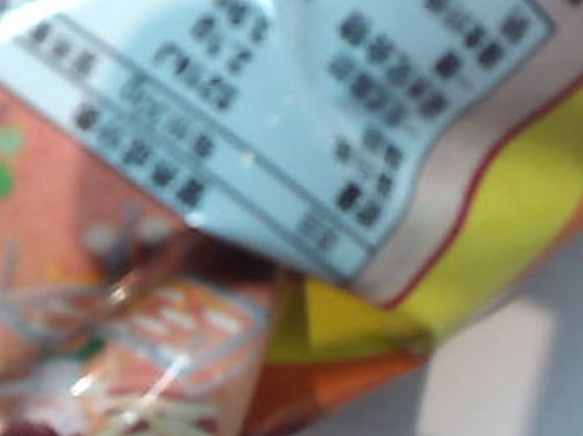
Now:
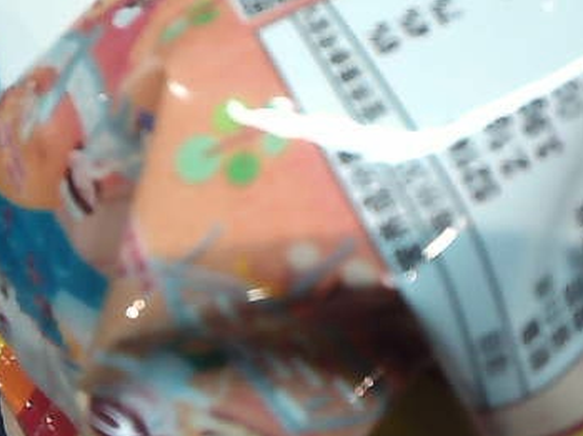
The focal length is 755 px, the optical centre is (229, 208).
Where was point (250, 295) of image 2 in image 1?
moved
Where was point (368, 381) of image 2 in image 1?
moved
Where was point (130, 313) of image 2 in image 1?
moved
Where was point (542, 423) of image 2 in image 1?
moved
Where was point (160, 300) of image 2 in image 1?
moved
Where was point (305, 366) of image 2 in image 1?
moved
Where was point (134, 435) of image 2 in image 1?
moved
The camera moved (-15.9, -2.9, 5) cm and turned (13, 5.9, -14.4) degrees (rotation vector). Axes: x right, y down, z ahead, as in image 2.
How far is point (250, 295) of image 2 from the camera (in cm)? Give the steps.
In image 1: it moved, so can't triangulate
Estimated depth ≈ 6.5 cm
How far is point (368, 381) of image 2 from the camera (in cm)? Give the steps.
In image 1: it moved, so can't triangulate
Estimated depth ≈ 6.7 cm
